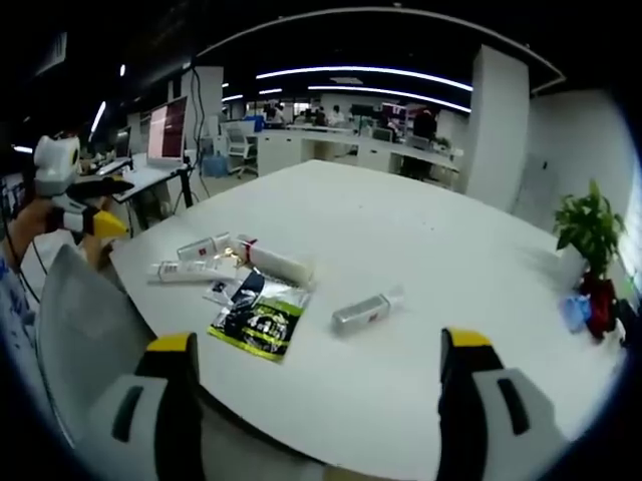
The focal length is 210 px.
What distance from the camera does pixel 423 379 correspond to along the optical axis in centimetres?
20.2

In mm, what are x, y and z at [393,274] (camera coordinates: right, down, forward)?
(142, 66, 381)

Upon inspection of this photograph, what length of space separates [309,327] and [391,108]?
4949 millimetres

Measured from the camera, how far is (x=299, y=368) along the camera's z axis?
0.729 ft

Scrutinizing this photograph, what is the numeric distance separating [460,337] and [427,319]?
0.242m

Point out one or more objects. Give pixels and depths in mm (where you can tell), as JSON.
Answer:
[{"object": "white pillar", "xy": [496, 124]}, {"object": "small silver bottle", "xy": [363, 311], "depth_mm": 274}]

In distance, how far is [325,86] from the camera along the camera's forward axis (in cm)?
455.5

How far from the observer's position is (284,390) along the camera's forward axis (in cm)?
19.5

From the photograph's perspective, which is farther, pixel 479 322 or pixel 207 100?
pixel 207 100

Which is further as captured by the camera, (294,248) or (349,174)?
(349,174)

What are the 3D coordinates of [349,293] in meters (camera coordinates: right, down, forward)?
(0.050, 0.088, 0.337)

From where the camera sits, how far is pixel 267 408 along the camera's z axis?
17.3 centimetres

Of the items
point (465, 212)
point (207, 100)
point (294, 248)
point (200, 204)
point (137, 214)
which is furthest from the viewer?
point (207, 100)

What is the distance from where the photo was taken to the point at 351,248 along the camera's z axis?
0.448 meters

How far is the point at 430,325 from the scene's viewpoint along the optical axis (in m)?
0.278

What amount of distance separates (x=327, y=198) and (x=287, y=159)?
234.2 centimetres

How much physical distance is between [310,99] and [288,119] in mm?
861

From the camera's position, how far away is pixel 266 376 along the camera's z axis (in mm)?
209
